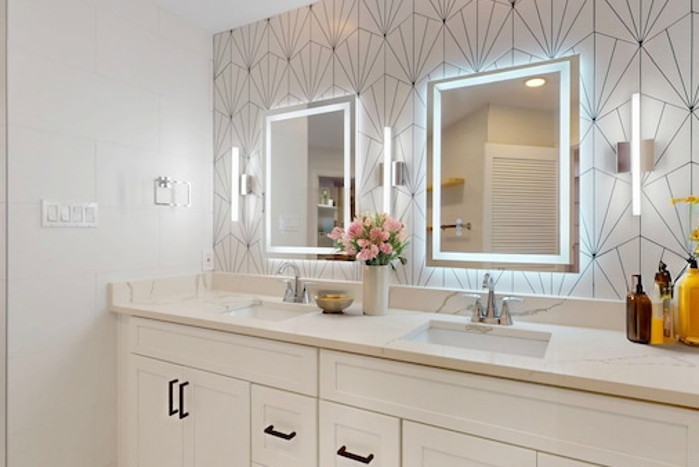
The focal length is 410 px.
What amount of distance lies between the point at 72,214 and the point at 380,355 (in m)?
1.47

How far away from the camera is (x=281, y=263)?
2.24m

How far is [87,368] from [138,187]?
85 centimetres

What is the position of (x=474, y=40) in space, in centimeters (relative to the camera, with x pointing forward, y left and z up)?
(170, -53, 81)

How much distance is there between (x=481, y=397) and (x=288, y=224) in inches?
55.0

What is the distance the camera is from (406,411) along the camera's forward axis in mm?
1197

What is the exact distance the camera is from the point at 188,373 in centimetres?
171

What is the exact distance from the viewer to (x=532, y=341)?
1402 millimetres

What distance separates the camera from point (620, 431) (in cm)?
92

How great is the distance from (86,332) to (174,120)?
1.12 metres

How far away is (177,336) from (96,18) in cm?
146

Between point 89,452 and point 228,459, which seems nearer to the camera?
point 228,459

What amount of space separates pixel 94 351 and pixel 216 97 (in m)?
1.49

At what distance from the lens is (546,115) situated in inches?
60.7

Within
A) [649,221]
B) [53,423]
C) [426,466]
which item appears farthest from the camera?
[53,423]

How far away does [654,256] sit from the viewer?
1372mm

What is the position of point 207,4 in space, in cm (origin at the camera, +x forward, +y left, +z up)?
(217, 72, 118)

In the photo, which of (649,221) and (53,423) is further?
(53,423)

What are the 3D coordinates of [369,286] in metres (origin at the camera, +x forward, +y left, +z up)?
(1.72, -0.09, -0.22)

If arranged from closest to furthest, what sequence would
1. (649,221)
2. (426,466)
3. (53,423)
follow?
(426,466)
(649,221)
(53,423)

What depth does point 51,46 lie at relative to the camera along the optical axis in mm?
1769

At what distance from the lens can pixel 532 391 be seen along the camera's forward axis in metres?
1.02

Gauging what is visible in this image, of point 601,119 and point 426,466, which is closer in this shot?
point 426,466
